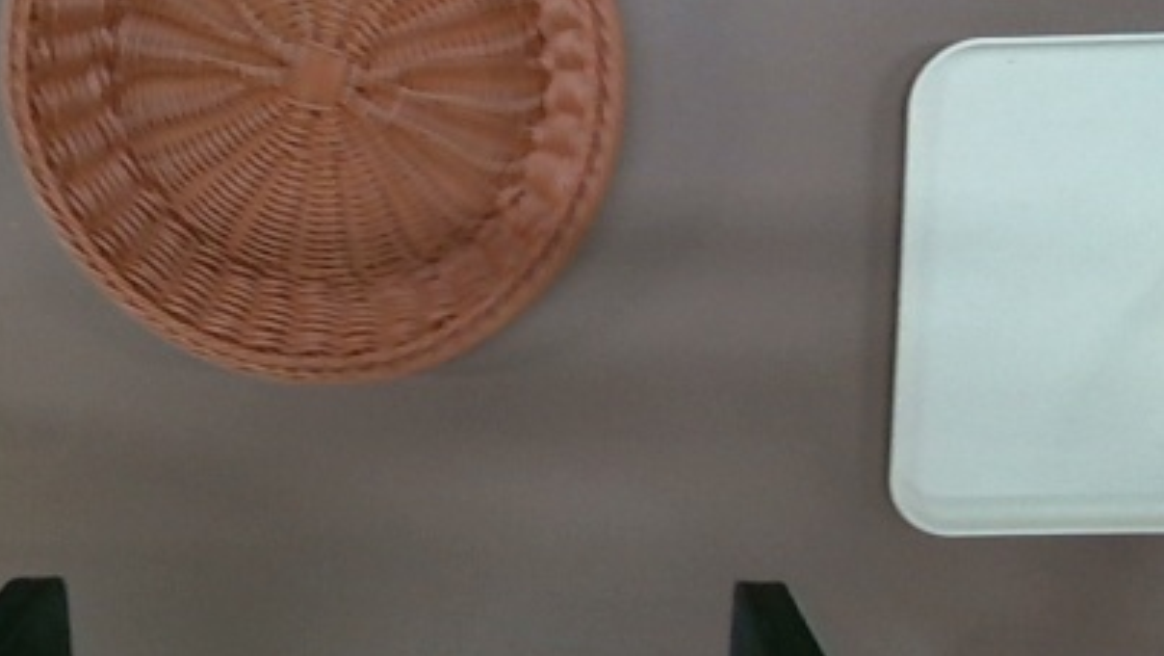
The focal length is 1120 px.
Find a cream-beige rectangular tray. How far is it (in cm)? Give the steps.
Position in the image: (1078, 166)
Edges: (1149, 36), (1149, 530)
Apparent size = 530 − 36 = 494 px
True size ≈ 26.6 cm
Distance from the camera = focal length × true size / apparent size = 1120 × 26.6 / 494 = 60.3 cm
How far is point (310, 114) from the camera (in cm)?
56.2
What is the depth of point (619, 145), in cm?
57.4
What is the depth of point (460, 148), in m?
0.56
